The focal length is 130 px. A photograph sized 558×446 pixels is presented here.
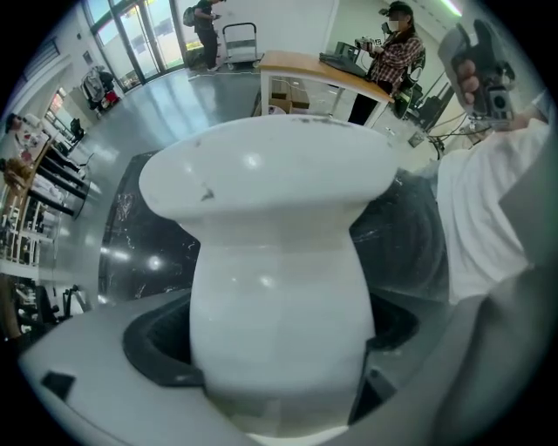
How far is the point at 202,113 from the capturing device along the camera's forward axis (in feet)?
3.237

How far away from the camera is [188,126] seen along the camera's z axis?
0.930 m

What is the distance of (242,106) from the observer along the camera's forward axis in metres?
1.031

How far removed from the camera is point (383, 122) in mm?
1592

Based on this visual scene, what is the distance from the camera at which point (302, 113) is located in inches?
56.54

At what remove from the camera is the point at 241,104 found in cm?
104.0

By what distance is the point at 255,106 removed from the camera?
104.4 cm
